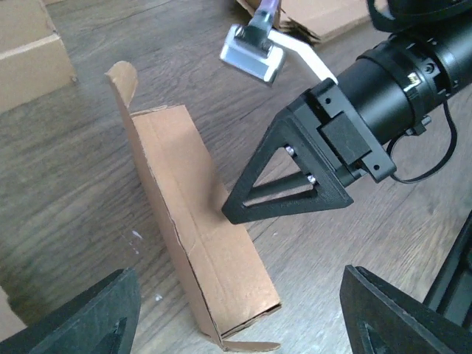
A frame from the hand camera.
Distance from the jaw tips to the cardboard seen at 225,280 along the approach axis? I need it in cm. Answer in a sentence.
For the fingertips to be even with the cardboard seen at 225,280, the arm must advance 7.4cm.
In gripper-forward terms, how far away is the box seen at 37,68 from the tips? I need it in cm. Answer in a sentence.
Counting only the direction the gripper points, the box seen at 37,68 is ahead of the jaw tips by 25.1cm.
Is the box seen at 37,68 left or right of the robot hand? Answer in a sentence.
For alignment with the box seen at 37,68, the direction of travel is left.
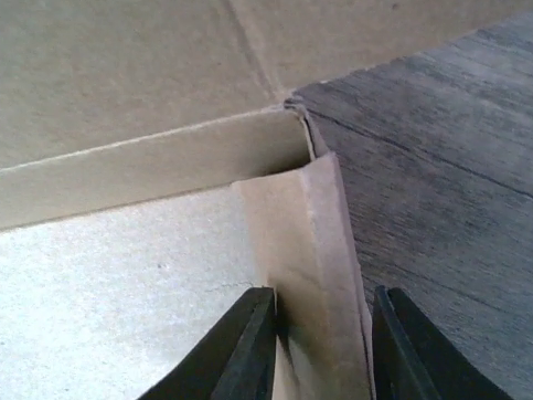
Distance from the jaw tips to the box seen at 146,180 along the approach axis? I need it in cm. Answer in a sentence.
For the fingertips to be even with the box seen at 146,180, the arm must advance 2.8cm.
Is the box seen at 146,180 left or right of the robot hand? Answer in a sentence.
For alignment with the box seen at 146,180, the direction of travel is left.
